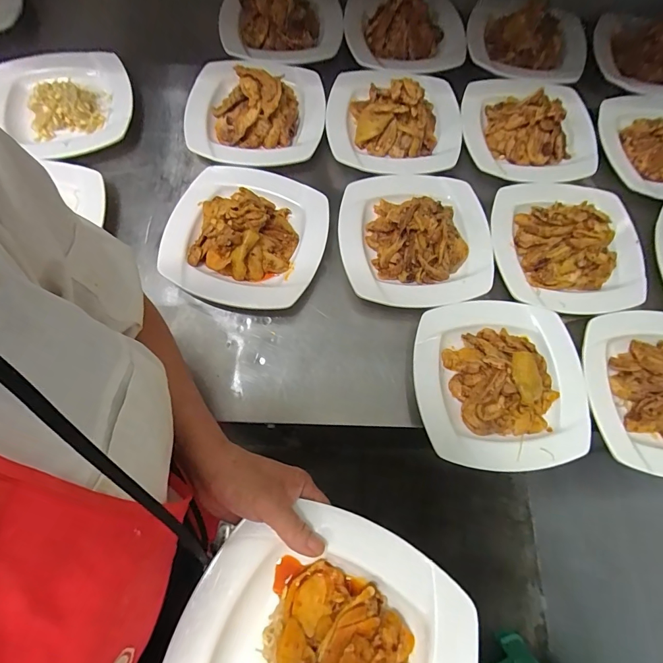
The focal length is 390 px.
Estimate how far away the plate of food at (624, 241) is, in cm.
49.9
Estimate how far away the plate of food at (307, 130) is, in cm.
54.7
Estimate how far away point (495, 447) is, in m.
0.445
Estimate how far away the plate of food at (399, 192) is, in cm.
53.1
